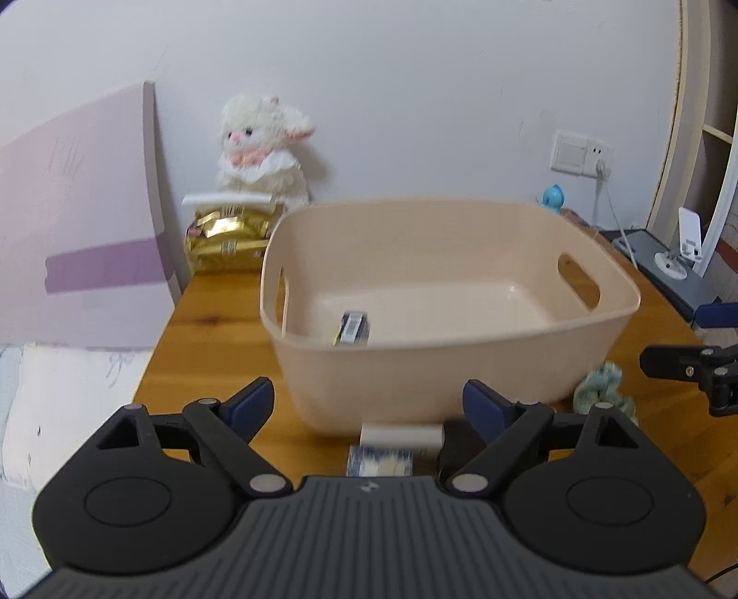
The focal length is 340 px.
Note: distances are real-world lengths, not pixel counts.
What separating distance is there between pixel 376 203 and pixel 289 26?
0.40 metres

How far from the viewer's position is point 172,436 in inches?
3.29

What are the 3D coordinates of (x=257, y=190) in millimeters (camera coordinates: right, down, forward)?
(-165, -163, 470)

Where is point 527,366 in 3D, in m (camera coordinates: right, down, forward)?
(0.107, 0.044, 0.213)

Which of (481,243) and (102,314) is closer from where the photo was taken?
(481,243)

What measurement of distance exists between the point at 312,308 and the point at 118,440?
306 mm

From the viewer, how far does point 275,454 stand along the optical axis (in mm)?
246

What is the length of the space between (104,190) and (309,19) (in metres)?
0.47

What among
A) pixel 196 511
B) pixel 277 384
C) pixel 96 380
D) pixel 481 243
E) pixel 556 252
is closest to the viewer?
pixel 196 511

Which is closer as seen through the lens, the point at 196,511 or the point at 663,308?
the point at 196,511

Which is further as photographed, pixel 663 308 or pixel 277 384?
pixel 663 308

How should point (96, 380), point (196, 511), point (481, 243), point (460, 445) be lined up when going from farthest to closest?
point (96, 380) → point (481, 243) → point (460, 445) → point (196, 511)

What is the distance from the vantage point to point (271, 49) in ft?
1.48

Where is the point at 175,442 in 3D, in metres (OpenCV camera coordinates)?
(-0.058, 0.042, 0.084)

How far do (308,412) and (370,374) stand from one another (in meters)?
0.07

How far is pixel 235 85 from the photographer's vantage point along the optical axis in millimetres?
481

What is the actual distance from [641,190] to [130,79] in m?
1.19

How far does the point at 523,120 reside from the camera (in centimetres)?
56.0

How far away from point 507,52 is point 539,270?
43.8 centimetres

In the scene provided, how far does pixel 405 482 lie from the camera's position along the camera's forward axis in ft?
0.20

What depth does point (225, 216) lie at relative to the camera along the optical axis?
429 millimetres

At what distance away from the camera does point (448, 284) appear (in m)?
0.41

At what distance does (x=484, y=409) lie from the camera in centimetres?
12.1
